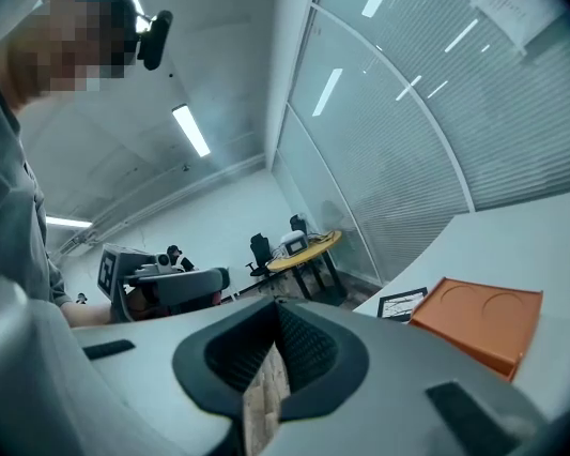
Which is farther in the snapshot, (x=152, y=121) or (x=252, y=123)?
(x=252, y=123)

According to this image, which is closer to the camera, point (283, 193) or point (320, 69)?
point (320, 69)

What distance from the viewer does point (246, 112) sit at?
2774mm

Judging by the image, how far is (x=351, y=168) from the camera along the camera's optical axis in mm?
1313

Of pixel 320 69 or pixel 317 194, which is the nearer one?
pixel 320 69

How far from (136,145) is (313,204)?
3.479 metres

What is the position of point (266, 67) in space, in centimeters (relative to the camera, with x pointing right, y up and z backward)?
(-19.4, 195.9, -144.5)

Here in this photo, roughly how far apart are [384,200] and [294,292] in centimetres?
208.5

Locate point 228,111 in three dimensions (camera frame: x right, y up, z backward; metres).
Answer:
(-1.074, 2.231, -2.550)

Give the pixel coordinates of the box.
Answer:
(480,318)

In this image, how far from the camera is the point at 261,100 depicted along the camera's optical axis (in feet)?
8.110

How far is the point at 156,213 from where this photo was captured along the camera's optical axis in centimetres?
339.7

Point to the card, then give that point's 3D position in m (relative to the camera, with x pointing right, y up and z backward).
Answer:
[399,304], at (0.342, -0.232, -0.412)

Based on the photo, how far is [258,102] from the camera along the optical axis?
2.554m

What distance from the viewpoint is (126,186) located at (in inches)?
113.10

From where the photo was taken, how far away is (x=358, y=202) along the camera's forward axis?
1.447m

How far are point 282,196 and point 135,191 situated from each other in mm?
3333

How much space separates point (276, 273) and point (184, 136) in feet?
12.017

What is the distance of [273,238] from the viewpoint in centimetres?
379.0
